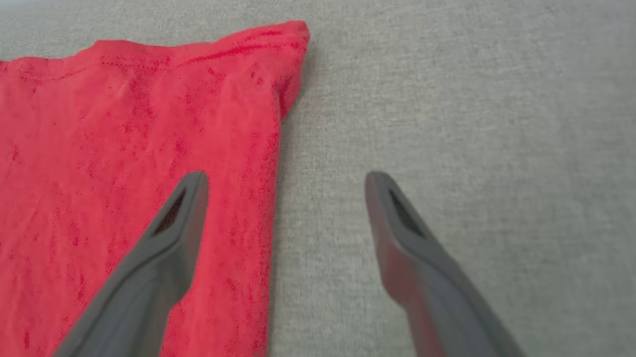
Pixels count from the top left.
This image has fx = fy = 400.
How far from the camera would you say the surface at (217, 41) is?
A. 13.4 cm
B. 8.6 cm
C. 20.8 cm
C.
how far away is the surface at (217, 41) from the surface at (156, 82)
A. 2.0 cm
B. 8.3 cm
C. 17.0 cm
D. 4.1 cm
D.
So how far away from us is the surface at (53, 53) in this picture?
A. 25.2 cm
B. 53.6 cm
A.
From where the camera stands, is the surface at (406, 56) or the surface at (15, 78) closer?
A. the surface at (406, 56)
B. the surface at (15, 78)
A.
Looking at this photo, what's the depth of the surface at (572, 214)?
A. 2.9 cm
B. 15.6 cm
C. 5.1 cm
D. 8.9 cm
B.
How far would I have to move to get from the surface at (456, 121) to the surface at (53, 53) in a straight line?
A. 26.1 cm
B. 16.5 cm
A.
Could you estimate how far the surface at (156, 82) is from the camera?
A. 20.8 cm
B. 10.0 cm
A.
